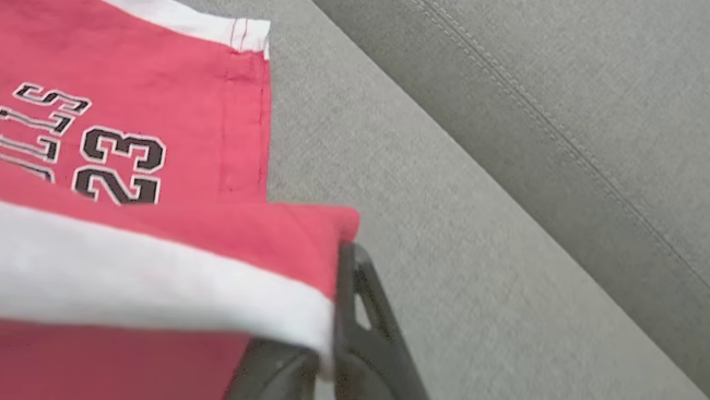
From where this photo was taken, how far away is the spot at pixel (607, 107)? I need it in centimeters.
39.1 cm
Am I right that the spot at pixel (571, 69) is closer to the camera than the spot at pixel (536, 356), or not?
no
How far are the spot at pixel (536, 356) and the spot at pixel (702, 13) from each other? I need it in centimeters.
35.1 cm
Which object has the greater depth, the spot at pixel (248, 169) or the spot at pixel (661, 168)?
the spot at pixel (661, 168)
